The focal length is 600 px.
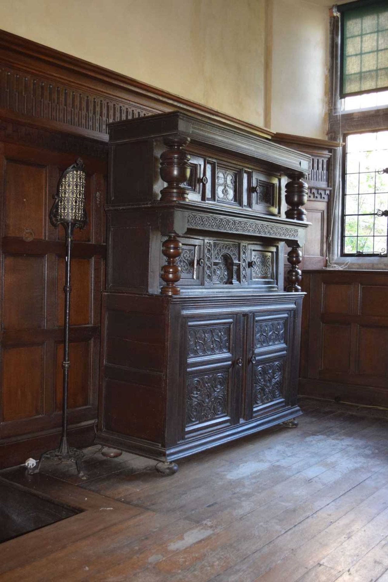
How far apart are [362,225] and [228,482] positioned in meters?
3.66

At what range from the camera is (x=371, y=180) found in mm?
6262

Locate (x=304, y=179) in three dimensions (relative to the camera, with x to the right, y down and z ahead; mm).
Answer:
(1118, -1127, 6051)

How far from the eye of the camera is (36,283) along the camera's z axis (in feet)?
12.5

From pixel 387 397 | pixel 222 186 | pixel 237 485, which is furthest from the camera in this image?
pixel 387 397

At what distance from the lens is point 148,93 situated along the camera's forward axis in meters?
4.42

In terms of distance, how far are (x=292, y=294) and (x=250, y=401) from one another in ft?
3.29

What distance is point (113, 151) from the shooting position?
158 inches

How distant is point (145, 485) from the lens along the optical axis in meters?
3.46

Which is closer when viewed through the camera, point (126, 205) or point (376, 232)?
point (126, 205)

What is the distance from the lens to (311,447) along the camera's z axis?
4.35 m

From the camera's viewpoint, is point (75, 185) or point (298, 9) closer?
point (75, 185)

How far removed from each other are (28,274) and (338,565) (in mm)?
2410

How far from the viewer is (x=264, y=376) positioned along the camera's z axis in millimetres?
4660

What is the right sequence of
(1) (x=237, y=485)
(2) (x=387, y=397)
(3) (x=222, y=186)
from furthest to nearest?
(2) (x=387, y=397) → (3) (x=222, y=186) → (1) (x=237, y=485)

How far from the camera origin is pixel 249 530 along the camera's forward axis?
9.54 feet

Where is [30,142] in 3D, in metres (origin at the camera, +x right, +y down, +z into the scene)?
(-1.01, -0.92, 3.71)

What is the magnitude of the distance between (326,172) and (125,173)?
310 cm

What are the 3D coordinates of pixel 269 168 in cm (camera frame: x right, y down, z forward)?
(61, -99, 483)

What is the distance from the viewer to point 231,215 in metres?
4.11

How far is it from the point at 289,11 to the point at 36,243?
12.9 feet

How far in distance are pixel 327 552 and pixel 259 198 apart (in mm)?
2839

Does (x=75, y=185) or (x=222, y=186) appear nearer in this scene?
(x=75, y=185)
